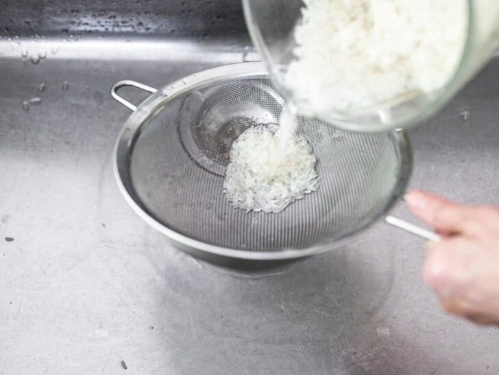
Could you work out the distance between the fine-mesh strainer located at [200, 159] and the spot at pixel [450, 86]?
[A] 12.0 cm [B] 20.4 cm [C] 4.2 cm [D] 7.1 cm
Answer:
[B]
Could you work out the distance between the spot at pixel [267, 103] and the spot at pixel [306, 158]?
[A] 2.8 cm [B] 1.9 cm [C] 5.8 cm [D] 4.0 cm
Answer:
[C]
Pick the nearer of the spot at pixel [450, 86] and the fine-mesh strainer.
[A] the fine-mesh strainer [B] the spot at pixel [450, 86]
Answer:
[B]
